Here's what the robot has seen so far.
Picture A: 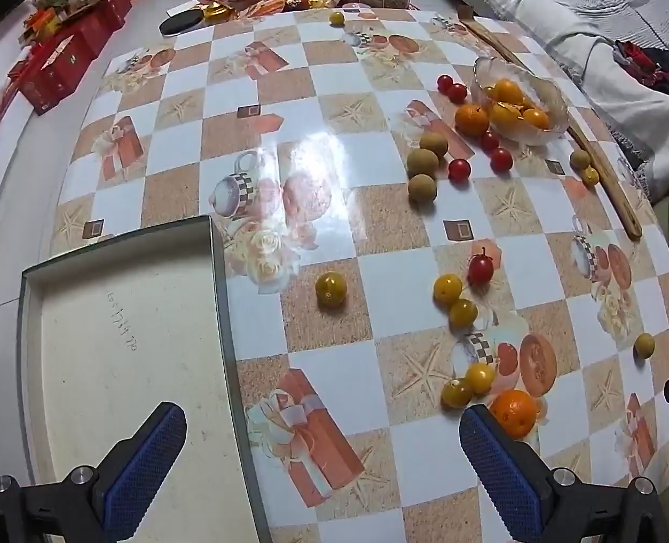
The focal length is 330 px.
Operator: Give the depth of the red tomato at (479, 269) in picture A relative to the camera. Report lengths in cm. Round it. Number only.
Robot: 24
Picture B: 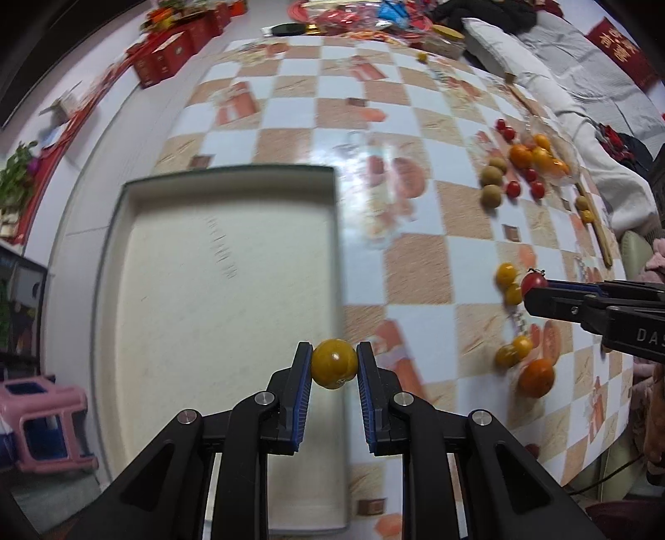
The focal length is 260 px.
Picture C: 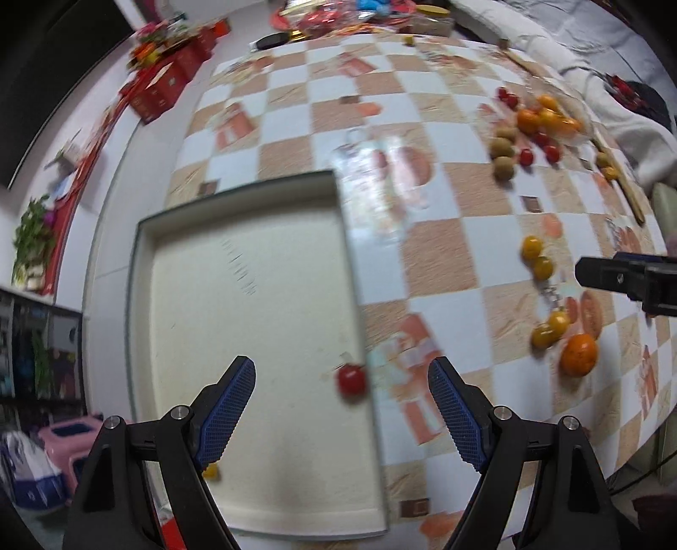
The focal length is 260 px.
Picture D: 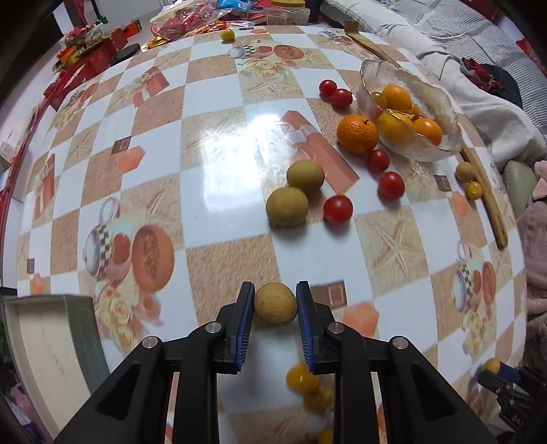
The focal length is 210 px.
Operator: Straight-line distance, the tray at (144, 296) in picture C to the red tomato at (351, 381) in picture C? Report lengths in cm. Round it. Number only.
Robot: 21
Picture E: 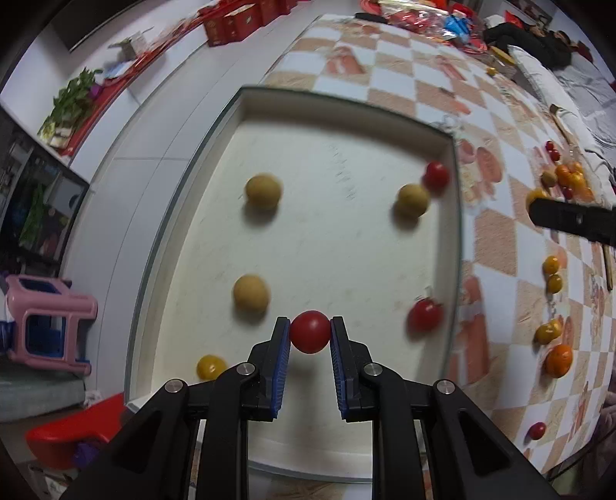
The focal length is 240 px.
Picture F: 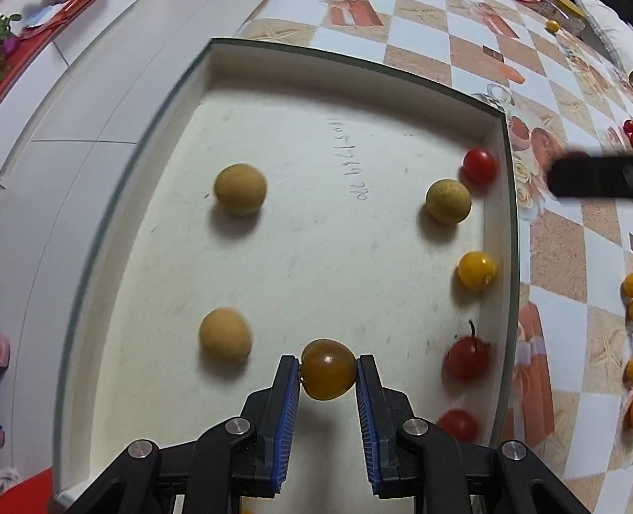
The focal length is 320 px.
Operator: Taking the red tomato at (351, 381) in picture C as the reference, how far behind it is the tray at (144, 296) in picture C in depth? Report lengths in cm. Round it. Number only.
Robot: 3
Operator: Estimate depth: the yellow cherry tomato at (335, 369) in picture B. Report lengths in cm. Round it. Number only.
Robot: 11
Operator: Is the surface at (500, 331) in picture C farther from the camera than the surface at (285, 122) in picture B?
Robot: nope
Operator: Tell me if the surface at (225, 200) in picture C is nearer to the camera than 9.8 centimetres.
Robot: nope
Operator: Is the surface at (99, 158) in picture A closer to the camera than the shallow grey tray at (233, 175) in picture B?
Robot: nope
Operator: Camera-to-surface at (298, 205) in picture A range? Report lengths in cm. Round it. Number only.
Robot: 28
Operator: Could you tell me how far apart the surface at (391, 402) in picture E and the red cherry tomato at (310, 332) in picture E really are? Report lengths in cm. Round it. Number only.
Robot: 6
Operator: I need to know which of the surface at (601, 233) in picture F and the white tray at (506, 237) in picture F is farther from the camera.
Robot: surface at (601, 233) in picture F
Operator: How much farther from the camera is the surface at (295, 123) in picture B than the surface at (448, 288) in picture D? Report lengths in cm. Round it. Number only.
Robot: 11
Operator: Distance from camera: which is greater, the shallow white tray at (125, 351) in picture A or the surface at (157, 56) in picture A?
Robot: surface at (157, 56) in picture A
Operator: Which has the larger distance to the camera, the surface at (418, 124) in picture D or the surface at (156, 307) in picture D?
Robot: surface at (418, 124) in picture D
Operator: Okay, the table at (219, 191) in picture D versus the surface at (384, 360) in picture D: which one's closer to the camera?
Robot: surface at (384, 360) in picture D
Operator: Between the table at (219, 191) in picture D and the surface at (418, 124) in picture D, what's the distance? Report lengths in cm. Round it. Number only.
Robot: 20
